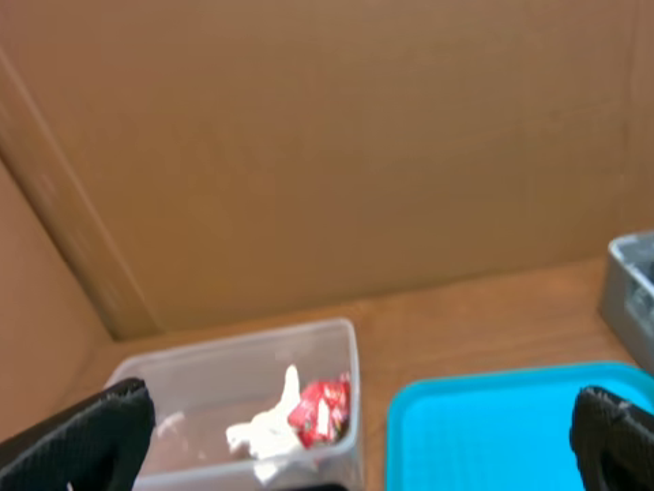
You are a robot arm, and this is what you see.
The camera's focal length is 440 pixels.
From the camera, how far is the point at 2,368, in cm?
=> 64.7 centimetres
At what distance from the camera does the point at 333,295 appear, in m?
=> 0.759 metres
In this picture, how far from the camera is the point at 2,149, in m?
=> 0.680 metres
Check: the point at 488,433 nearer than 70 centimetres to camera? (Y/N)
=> Y
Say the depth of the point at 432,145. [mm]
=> 613 millimetres
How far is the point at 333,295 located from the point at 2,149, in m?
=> 0.538 metres
